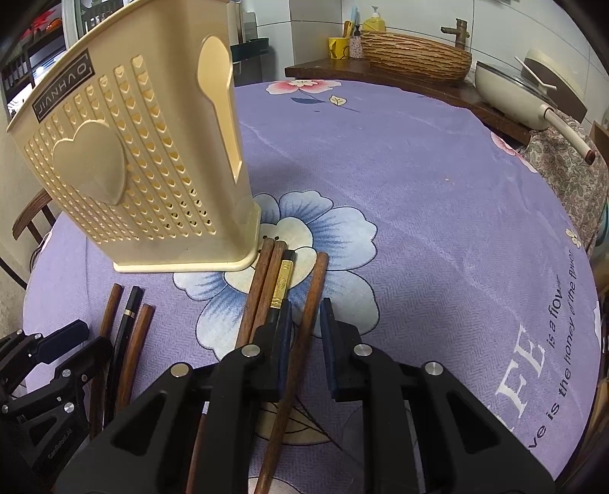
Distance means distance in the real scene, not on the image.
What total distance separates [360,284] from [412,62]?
2.218 ft

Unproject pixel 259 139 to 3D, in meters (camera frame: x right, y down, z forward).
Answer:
(-0.053, -0.126, 0.256)

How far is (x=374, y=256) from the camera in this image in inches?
5.84

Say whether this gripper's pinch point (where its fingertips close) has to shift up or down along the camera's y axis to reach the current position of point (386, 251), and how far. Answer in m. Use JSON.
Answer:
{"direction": "up", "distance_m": 0.032}

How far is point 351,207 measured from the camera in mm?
177

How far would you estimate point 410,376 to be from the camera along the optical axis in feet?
0.209

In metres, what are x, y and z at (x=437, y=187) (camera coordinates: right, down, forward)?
(0.122, -0.053, 0.184)

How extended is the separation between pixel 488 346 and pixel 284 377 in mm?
120

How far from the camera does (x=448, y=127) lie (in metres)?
0.265

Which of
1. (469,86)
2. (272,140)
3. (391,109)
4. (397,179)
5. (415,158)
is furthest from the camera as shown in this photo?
(469,86)

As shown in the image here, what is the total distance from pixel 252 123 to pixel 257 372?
1.024ft

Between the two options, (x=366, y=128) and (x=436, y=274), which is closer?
(x=436, y=274)

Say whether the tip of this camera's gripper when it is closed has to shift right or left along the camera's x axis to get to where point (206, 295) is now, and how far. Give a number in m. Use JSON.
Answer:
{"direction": "left", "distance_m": 0.064}

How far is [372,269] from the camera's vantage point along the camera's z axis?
0.142m

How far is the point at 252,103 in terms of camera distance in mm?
343

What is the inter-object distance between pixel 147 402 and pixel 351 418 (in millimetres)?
92

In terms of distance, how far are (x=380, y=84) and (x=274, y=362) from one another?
0.701m

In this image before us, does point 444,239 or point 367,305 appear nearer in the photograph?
point 367,305

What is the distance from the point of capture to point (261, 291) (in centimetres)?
13.6

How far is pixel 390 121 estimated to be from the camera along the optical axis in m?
0.277

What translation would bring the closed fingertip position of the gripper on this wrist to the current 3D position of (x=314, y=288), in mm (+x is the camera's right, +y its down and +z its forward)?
(5, -11, 7)

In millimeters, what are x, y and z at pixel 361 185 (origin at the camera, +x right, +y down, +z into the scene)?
(49, -51, 192)

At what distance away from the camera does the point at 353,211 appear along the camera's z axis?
0.174 metres

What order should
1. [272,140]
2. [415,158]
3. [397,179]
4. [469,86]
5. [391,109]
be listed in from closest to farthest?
[397,179] < [415,158] < [272,140] < [391,109] < [469,86]

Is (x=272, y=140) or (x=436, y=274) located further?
(x=272, y=140)

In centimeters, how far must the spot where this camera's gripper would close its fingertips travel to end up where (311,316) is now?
0.5

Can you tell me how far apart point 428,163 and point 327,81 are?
0.364 m
